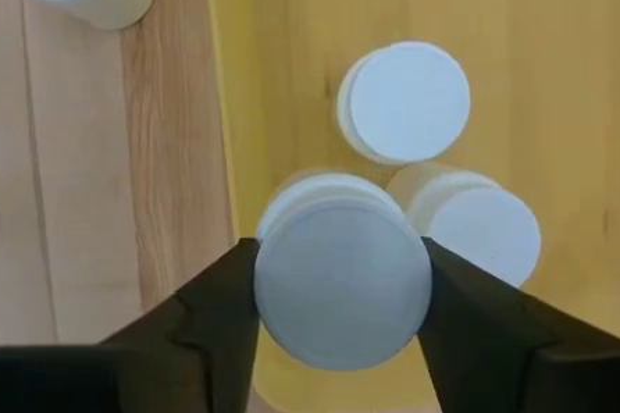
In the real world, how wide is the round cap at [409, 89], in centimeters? roughly 3.5 cm
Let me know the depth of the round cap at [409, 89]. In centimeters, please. Around 13.3 cm.
